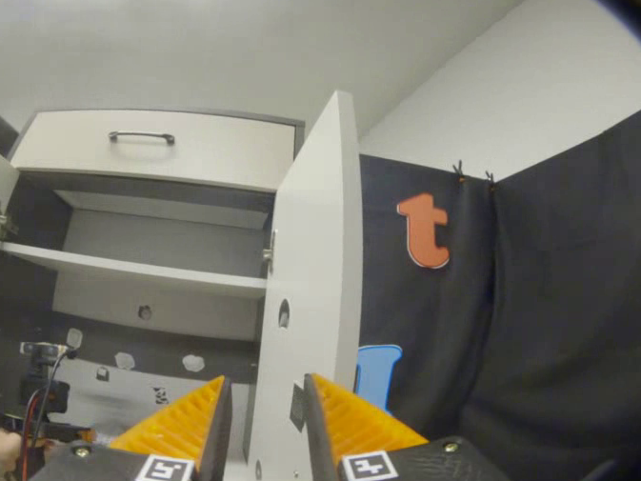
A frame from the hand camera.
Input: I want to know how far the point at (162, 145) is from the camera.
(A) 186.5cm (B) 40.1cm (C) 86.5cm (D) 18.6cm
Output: B
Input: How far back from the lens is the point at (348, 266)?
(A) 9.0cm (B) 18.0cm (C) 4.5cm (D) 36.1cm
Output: B
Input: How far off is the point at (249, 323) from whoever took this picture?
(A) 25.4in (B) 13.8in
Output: A
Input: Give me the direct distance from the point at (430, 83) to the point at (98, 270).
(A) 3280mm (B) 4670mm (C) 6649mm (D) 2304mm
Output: D
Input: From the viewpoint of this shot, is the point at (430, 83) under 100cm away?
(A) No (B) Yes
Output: A
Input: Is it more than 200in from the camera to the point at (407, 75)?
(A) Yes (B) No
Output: B
